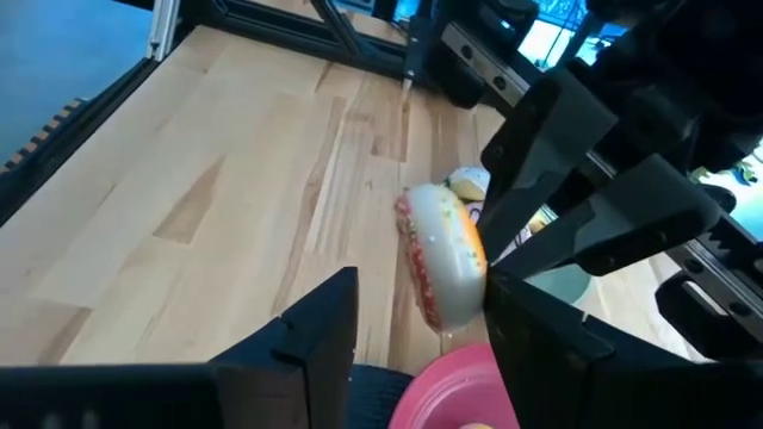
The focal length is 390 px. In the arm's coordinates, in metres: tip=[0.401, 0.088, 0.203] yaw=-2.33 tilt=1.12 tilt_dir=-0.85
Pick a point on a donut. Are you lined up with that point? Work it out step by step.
Donut: pixel (444, 253)
Going straight down, the gripper lands at: (424, 281)
Gap right in the image ~ 0.003 m
Gap up in the image ~ 0.001 m
Image right, in the arm's axes = (cos(yaw), sin(yaw)) = (cos(-2.33), sin(-2.33)) = (-0.688, -0.725)
Image up, in the arm's axes = (-sin(yaw), cos(yaw)) = (0.725, -0.688)
Move = gap right * image right + gap up * image up = 0.003 * (-0.688, -0.725) + 0.001 * (0.725, -0.688) = (-0.001, -0.003) m
Target = tip + move = (0.401, 0.088) + (-0.001, -0.003) = (0.400, 0.085) m
Length of the move = sqrt((-0.001)**2 + (-0.003)**2) = 0.003 m
Lined up (within 0.02 m)? 0.003 < 0.02, so yes
